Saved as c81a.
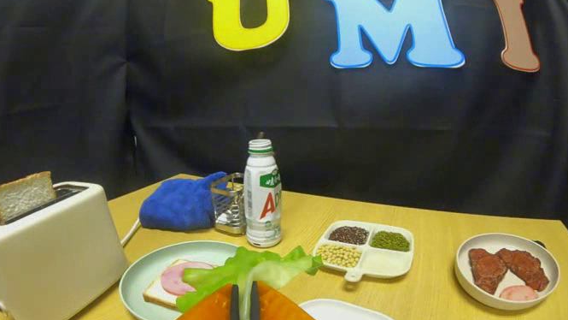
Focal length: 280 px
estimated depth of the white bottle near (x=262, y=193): 44.7cm
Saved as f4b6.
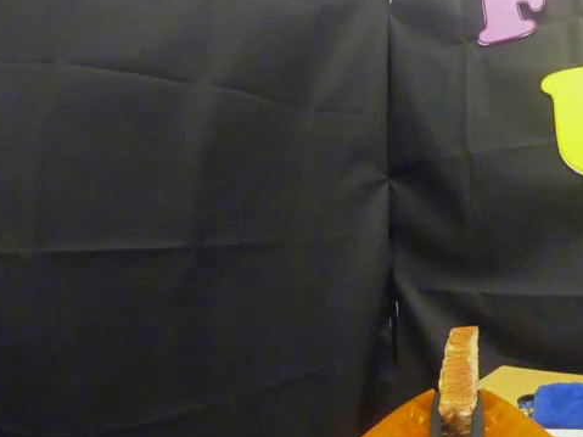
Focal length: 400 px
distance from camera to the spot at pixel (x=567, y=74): 68.9cm
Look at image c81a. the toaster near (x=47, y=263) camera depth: 21.5cm
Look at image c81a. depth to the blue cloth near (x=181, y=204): 54.8cm
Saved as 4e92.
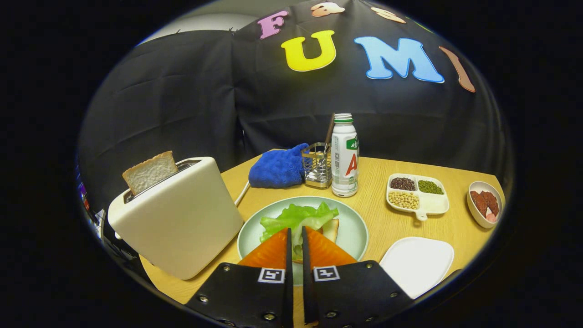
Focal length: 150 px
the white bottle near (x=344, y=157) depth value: 29.2cm
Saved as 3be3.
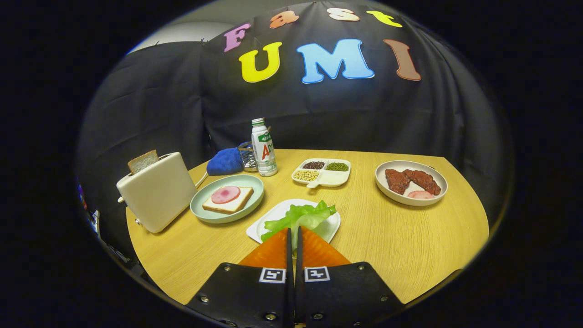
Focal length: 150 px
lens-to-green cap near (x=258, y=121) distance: 42.2cm
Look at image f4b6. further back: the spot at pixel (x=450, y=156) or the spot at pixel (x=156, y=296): the spot at pixel (x=450, y=156)
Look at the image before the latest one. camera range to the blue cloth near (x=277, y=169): 42.4cm
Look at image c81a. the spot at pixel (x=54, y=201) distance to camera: 26.9cm
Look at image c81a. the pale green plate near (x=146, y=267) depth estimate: 36.4cm
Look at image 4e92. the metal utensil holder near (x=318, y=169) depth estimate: 38.3cm
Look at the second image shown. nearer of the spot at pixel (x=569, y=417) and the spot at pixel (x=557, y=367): the spot at pixel (x=569, y=417)
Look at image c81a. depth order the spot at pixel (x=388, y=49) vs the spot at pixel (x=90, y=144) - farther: the spot at pixel (x=90, y=144)
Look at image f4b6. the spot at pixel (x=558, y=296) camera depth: 69.1cm
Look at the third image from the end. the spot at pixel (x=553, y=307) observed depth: 69.9cm
